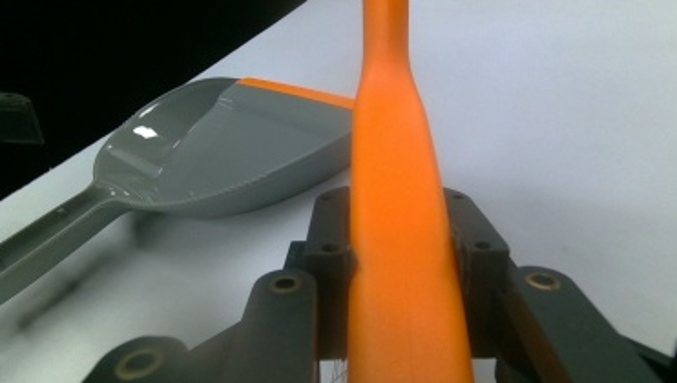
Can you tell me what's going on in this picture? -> A dark gripper holds an orange handle-like object upright over a pale surface, with a grey dustpan with an orange edge lying behind it.
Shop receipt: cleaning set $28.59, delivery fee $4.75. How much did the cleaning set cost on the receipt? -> It cost $28.59.
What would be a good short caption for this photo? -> A robot gripper at work beside a dustpan.
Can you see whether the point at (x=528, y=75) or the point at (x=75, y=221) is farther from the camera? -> The point at (x=528, y=75).
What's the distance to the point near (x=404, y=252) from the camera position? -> Roughly 79 millimeters.
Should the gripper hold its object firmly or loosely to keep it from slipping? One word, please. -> Firmly
